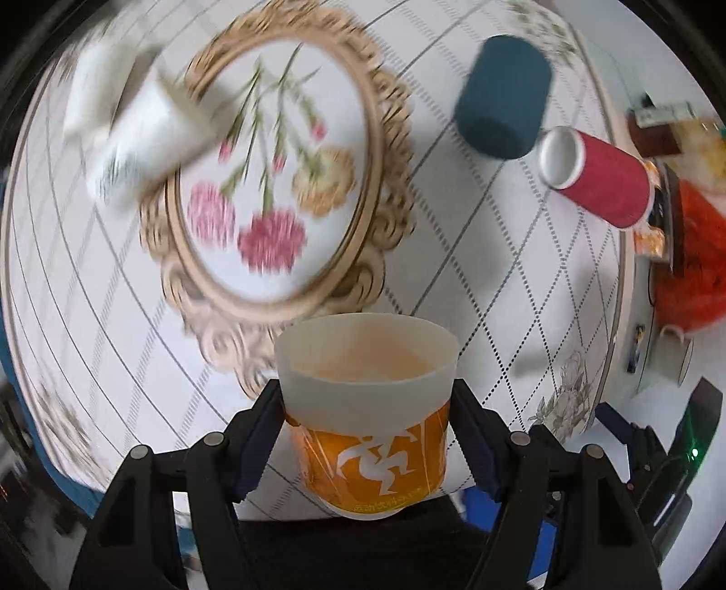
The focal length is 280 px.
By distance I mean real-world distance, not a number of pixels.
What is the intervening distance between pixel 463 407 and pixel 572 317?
0.701ft

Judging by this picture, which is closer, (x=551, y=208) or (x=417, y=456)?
(x=417, y=456)

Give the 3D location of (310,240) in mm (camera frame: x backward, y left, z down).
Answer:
(-171, 35, -43)

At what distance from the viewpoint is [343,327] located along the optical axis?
12.8cm

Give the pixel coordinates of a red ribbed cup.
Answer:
(598,181)

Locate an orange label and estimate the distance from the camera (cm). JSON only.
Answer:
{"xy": [424, 465], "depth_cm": 8.8}

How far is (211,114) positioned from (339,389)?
201 mm

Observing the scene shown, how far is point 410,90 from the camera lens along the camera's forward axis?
15.8 centimetres

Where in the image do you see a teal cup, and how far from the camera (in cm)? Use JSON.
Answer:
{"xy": [504, 97], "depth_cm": 13.1}

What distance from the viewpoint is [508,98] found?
0.129m

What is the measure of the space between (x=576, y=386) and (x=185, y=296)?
38.4cm

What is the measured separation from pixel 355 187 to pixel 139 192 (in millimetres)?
143

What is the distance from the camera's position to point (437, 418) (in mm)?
89

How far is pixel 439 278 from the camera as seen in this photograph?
189 mm

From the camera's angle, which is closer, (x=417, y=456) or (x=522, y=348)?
(x=417, y=456)

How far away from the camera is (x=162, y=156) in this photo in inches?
4.15

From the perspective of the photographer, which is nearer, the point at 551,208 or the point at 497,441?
the point at 497,441

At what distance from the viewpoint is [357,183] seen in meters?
0.168

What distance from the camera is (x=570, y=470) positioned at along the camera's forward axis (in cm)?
5.7

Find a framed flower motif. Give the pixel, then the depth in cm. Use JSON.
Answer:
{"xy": [272, 181], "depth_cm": 15.9}

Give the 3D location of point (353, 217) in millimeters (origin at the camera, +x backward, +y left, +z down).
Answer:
(-172, 7, -59)

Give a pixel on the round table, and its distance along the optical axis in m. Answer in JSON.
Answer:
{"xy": [521, 282], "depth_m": 0.201}
